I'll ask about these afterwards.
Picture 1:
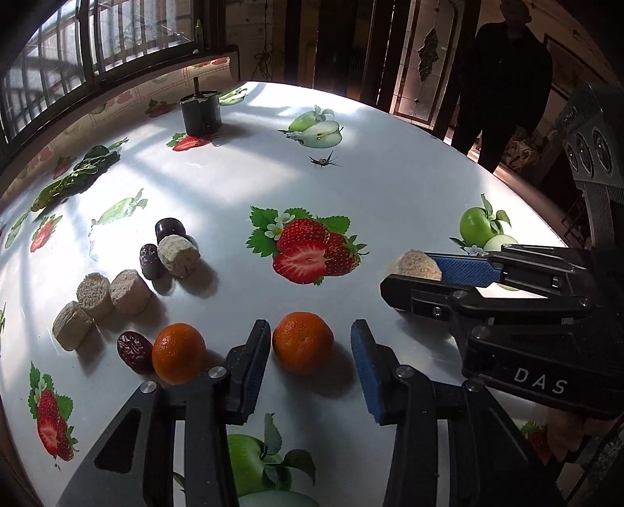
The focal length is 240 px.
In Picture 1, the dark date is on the left.
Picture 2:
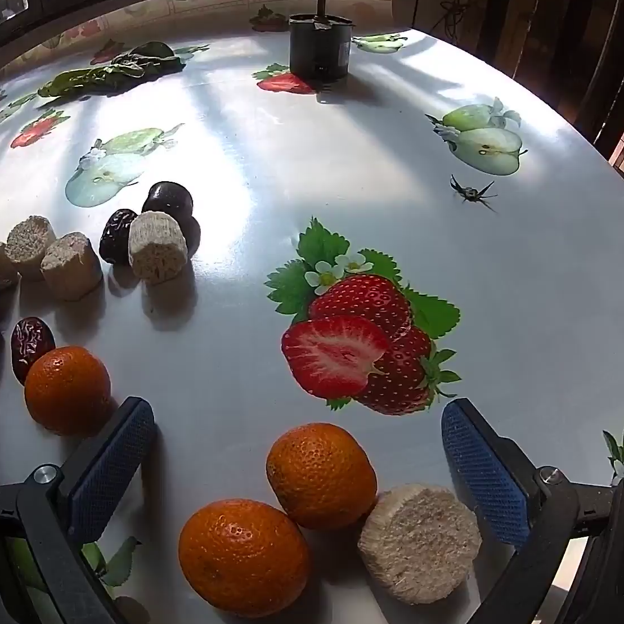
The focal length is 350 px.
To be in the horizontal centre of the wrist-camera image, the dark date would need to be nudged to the right.
